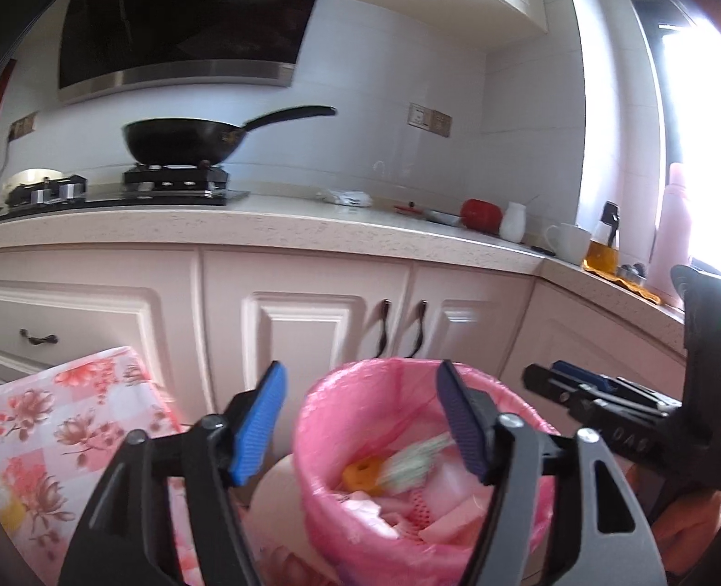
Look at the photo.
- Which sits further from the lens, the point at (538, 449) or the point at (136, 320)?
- the point at (136, 320)
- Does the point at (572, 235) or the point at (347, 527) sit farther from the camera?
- the point at (572, 235)
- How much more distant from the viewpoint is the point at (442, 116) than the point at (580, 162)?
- approximately 0.345m
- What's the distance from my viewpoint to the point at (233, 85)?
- approximately 0.649m
